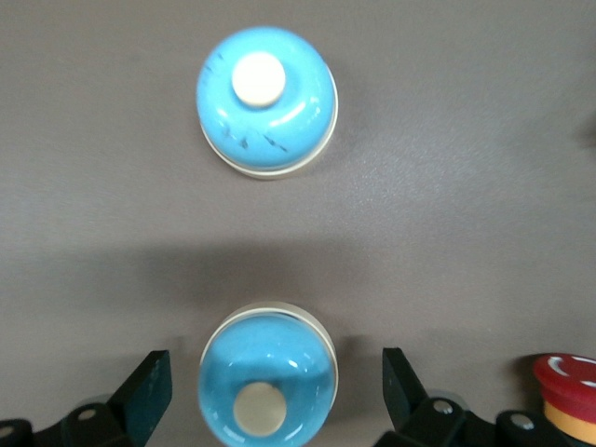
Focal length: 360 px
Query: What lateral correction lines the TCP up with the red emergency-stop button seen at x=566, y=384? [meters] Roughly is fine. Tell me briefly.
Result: 0.12 m right to line up with the red emergency-stop button seen at x=566, y=384.
